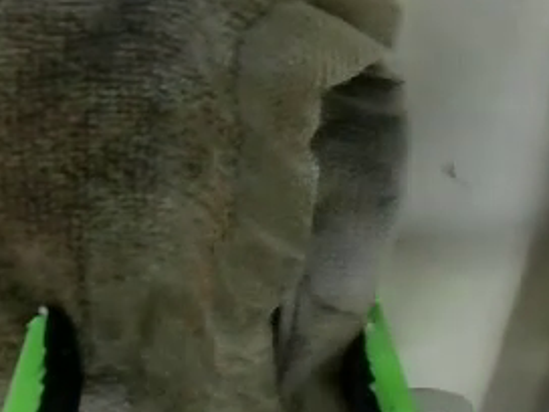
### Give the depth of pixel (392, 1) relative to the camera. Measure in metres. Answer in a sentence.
As far as I can tell, pixel (392, 1) is 0.128 meters from the camera.

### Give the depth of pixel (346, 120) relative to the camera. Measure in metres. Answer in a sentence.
As far as I can tell, pixel (346, 120) is 0.121 meters from the camera.

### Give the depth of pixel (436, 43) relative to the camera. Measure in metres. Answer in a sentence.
As far as I can tell, pixel (436, 43) is 0.134 meters from the camera.

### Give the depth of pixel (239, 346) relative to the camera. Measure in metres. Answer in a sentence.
As far as I can tell, pixel (239, 346) is 0.130 meters from the camera.

